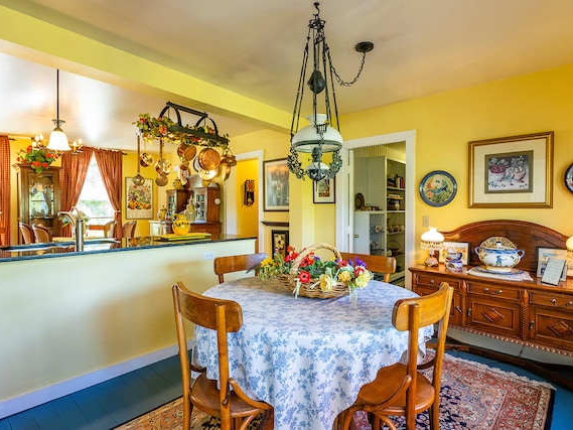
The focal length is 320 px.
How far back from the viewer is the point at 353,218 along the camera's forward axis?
4.32 meters

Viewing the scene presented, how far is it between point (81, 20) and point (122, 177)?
5.66 meters

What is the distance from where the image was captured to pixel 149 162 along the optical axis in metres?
3.98

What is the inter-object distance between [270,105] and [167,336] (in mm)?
2513

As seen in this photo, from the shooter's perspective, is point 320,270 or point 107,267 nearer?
point 320,270

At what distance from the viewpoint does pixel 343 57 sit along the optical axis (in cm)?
240

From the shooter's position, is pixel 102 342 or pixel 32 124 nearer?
pixel 102 342

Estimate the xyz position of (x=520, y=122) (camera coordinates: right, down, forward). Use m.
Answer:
(2.04, -0.81, 2.67)

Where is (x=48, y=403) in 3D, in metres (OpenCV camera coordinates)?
(-1.53, 1.22, 2.13)

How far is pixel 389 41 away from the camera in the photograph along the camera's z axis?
2.14 m

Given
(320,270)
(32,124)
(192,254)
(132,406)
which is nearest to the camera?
(320,270)

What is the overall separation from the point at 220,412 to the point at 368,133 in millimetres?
3187

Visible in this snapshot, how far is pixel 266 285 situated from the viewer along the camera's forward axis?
1.95 meters

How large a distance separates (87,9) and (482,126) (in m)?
3.14

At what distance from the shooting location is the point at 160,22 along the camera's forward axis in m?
1.99

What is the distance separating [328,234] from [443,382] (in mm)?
2110

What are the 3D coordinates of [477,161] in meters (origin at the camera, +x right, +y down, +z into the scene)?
(1.79, -0.50, 2.88)

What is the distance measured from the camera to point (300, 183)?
405 centimetres

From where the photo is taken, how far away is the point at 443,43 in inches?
84.9

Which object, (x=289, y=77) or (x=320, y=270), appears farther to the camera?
(x=289, y=77)

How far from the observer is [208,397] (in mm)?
1369

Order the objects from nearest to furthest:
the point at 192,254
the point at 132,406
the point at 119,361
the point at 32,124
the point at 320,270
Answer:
the point at 320,270
the point at 132,406
the point at 119,361
the point at 192,254
the point at 32,124

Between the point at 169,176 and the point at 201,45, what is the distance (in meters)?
5.34
